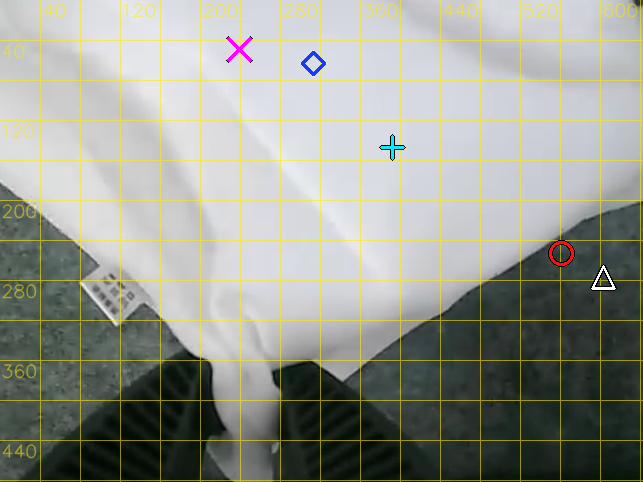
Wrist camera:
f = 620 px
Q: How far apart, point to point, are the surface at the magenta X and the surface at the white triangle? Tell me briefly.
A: Just about 0.11 m.
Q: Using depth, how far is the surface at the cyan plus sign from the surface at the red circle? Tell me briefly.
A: About 0.06 m apart.
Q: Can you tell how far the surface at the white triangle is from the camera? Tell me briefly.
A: About 0.17 m.
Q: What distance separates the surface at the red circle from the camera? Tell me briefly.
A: About 0.16 m from the camera.
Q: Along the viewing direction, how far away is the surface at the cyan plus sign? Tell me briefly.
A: 0.13 m from the camera.
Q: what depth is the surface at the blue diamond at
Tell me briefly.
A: About 0.13 m from the camera.
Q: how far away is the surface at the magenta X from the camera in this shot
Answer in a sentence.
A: The surface at the magenta X sits about 0.13 m away.
